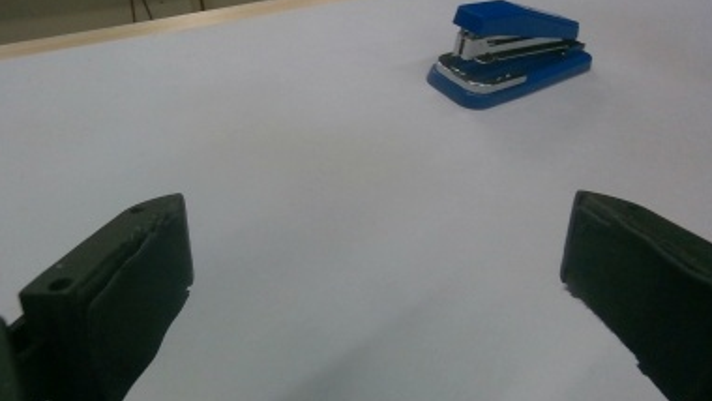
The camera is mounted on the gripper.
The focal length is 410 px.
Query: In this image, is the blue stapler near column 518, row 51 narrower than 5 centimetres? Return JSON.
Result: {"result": false}
